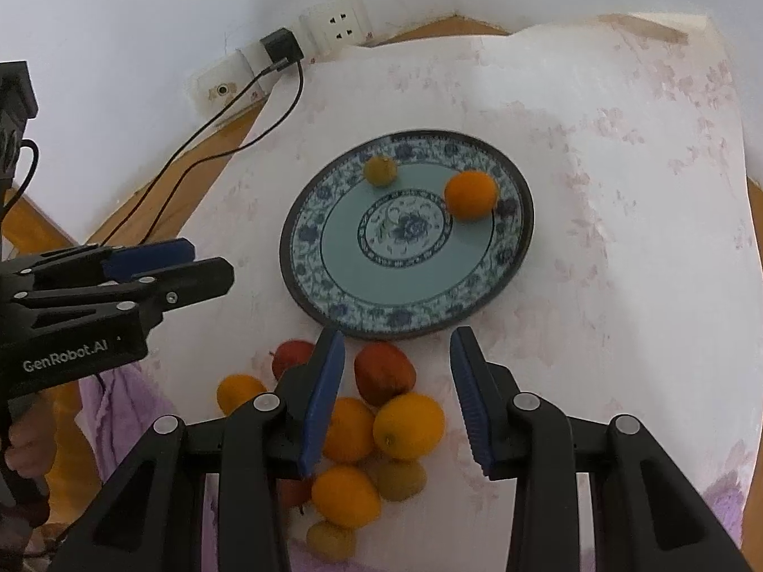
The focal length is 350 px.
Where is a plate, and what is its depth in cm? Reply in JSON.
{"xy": [308, 259], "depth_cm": 24.1}
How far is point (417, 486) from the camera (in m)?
0.136
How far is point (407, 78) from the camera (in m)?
0.354
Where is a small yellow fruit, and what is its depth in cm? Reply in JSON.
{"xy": [380, 170], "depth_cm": 25.6}
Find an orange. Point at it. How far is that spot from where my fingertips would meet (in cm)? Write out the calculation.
Where the fingertips would meet: pixel (403, 343), depth ≈ 12.9 cm
Orange: pixel (471, 195), depth ≈ 21.2 cm
Forward = object depth - fingertip depth = 21.2 - 12.9 = 8.3 cm
Right of the fingertips ≈ 4.3 cm
Down from the fingertips ≈ -6.9 cm
Distance = √(forward² + right² + down²) = √(8.3² + 4.3² + (-6.9)²) = 11.6 cm
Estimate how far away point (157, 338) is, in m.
0.247
